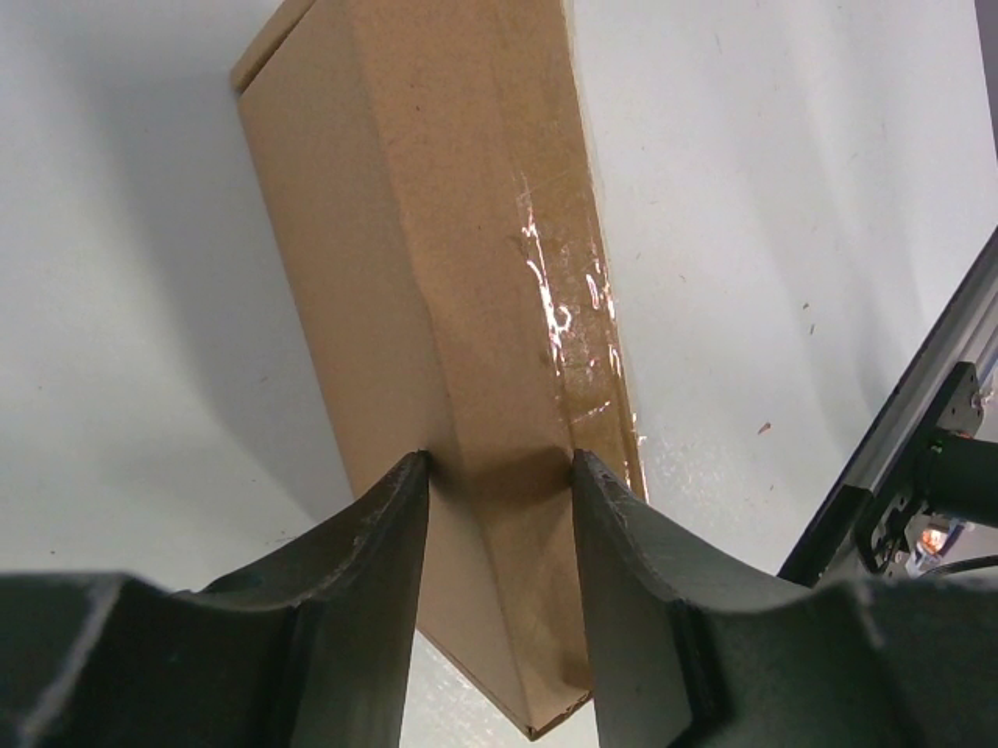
* **lateral correction for the express box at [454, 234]:** Left: 8 mm
* **forward reach from the fingertips to the express box:** 18 mm
